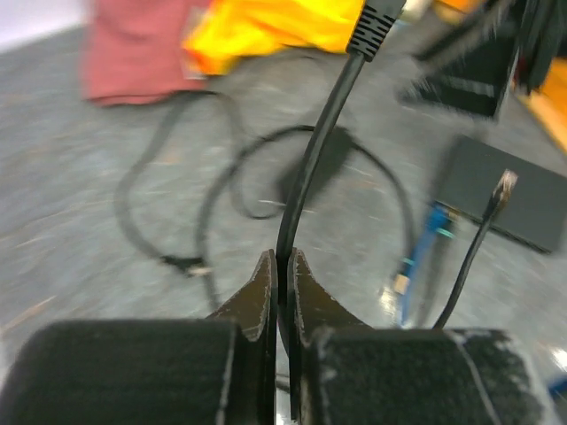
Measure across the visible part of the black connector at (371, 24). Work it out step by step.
Actual span: about 1.1 cm
Endpoints: (358, 19), (388, 32)
Span in pixels = sqrt((388 - 358)^2 + (32 - 19)^2) = 33 px
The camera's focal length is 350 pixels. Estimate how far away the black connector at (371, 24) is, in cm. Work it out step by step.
Depth = focal length * actual span / span in pixels = 350 * 1.1 / 33 = 11.7 cm
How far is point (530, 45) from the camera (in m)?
0.223
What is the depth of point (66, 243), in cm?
42.7
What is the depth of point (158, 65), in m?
0.421
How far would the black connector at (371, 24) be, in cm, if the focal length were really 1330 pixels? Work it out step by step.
Depth = focal length * actual span / span in pixels = 1330 * 1.1 / 33 = 44.3 cm
